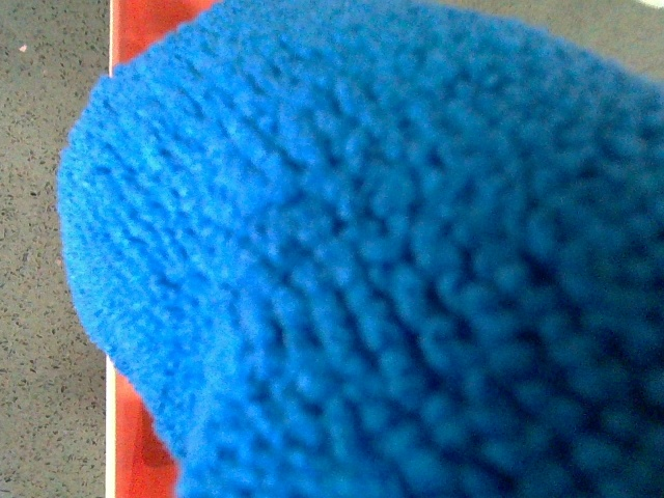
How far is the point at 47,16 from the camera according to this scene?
10.60 inches

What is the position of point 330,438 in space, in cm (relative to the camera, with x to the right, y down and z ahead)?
(0.0, 2.0, 4.6)

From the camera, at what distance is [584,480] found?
0.134ft

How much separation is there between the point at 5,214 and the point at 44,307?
63 millimetres

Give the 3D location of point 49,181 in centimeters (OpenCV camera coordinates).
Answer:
(-18.5, -4.8, 26.7)

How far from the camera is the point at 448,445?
4.3 centimetres

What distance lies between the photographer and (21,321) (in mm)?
260

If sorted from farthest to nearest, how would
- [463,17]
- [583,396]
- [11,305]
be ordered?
[11,305] → [463,17] → [583,396]

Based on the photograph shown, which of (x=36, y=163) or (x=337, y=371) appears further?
(x=36, y=163)

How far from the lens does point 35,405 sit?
0.262 metres

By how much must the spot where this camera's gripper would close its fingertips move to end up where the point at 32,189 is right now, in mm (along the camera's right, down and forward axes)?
(-201, -64, 163)

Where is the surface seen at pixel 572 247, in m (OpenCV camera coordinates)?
(0.026, -0.001, 0.045)

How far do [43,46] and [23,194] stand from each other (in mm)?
99

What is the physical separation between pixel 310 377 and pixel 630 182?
0.143 feet

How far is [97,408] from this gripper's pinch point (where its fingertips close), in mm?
254

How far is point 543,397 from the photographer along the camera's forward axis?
0.042m

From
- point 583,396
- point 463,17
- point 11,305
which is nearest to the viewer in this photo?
point 583,396

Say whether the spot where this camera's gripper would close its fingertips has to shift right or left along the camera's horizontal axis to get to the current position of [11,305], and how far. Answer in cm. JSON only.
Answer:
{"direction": "left", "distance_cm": 21.0}

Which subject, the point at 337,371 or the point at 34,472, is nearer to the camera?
the point at 337,371

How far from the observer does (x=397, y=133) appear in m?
0.054

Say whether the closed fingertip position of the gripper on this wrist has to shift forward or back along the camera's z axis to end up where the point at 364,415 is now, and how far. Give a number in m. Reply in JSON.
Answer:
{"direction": "back", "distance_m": 0.055}

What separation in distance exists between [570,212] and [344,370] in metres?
0.031

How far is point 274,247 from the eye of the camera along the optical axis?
54 millimetres

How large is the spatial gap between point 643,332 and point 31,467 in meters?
0.338

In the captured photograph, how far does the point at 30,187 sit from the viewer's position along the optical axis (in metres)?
0.263

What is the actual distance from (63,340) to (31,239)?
69mm

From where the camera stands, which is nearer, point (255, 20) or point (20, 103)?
point (255, 20)
